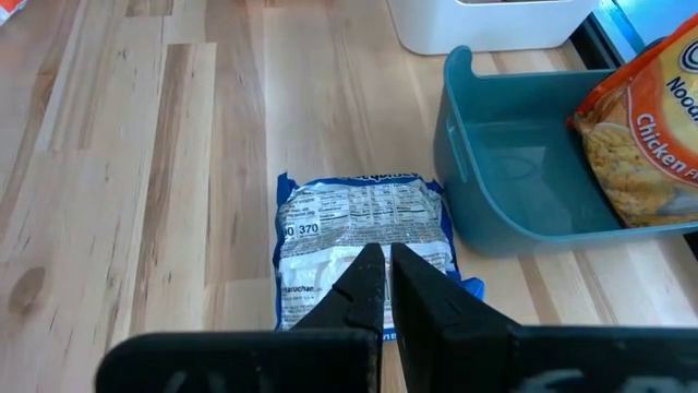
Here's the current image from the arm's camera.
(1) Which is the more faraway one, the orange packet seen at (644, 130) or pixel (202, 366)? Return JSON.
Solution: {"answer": "orange packet seen at (644, 130)"}
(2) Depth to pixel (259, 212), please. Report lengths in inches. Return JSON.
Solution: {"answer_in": 10.3}
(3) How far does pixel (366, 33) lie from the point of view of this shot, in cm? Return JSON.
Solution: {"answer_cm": 35.5}
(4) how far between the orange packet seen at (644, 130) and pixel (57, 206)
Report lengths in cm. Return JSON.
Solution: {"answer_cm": 42.2}
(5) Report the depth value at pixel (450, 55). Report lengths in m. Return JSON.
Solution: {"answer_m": 0.233}
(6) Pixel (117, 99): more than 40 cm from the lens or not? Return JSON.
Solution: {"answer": false}
